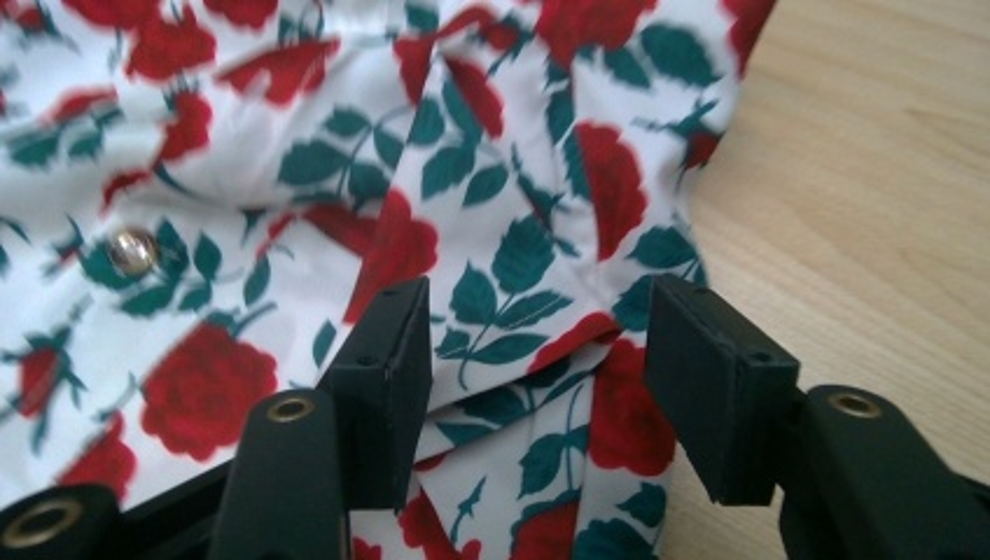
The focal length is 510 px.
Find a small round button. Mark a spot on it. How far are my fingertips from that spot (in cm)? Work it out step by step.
Where the fingertips would meet: pixel (533, 319), depth ≈ 11.2 cm
Small round button: pixel (131, 250), depth ≈ 14.4 cm
Ahead = object depth - fingertip depth = 14.4 - 11.2 = 3.2 cm
Right of the fingertips ≈ -11.2 cm
Down from the fingertips ≈ -1.7 cm
Total distance = sqrt(ahead^2 + right^2 + down^2) = sqrt(3.2^2 + (-11.2)^2 + (-1.7)^2) = 11.8 cm
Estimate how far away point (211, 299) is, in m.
0.139
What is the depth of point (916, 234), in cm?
14.7
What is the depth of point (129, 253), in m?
0.144
